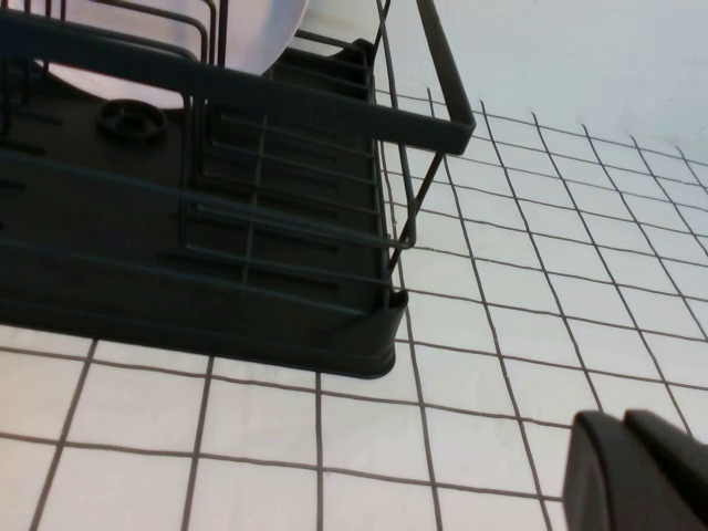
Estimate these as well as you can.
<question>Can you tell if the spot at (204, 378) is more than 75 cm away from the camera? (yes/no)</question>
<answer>no</answer>
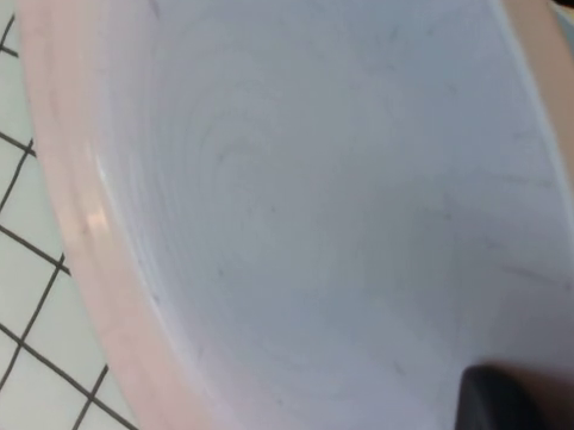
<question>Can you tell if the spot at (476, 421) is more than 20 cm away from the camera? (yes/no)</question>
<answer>no</answer>
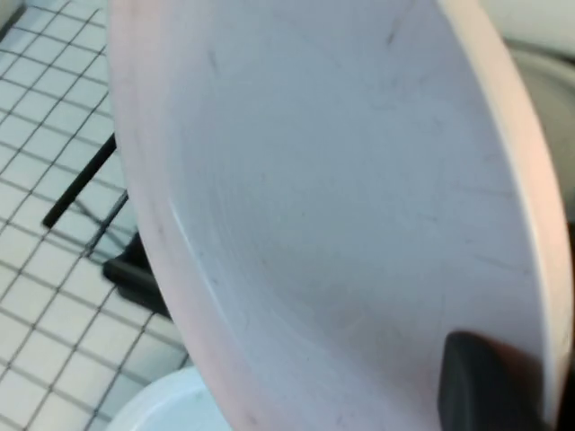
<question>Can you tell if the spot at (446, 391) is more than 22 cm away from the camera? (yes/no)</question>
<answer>no</answer>
